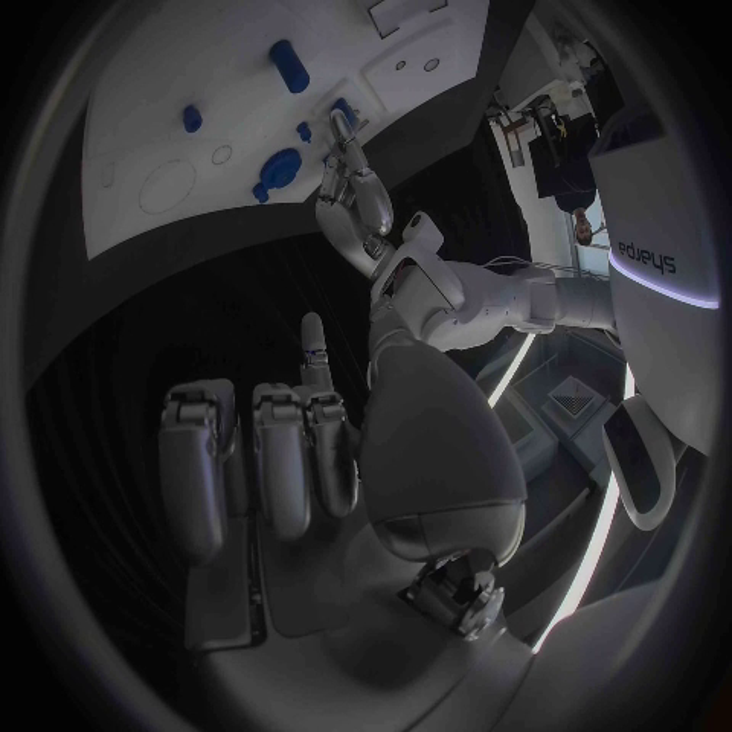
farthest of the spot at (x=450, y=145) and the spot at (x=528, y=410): The spot at (x=528, y=410).
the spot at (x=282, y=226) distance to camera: 0.425 m.
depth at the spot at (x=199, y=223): 0.205 m.
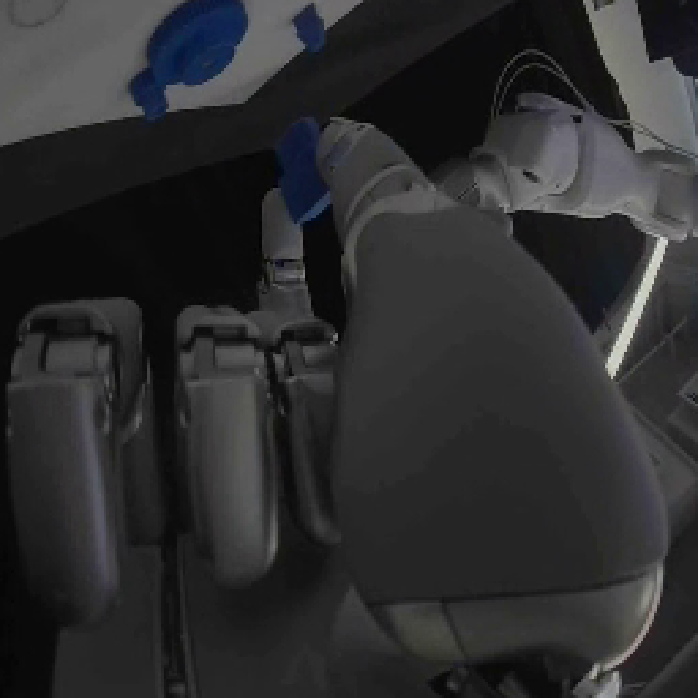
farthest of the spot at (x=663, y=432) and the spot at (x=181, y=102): The spot at (x=663, y=432).
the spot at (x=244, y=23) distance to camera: 0.168 m.
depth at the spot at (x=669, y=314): 2.437 m.
